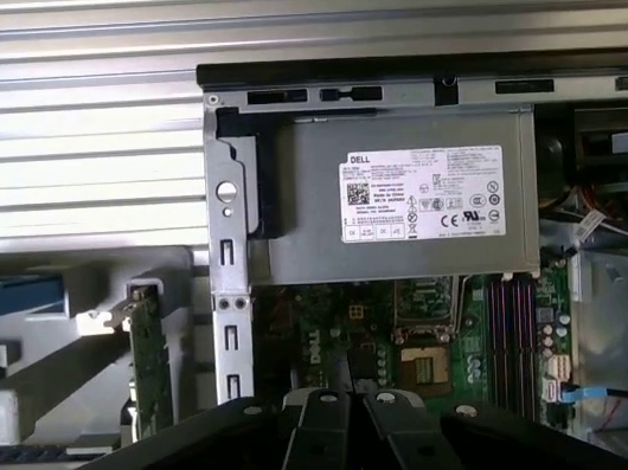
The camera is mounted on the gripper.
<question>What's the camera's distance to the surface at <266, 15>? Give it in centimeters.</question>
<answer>36.8</answer>
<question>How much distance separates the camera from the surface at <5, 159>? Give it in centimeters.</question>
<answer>37.4</answer>
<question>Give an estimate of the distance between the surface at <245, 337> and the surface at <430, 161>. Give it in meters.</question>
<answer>0.118</answer>
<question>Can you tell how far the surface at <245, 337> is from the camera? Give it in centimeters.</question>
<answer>20.8</answer>
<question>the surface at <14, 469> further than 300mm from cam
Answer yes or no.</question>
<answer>yes</answer>
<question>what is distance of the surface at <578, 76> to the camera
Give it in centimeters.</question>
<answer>20.9</answer>
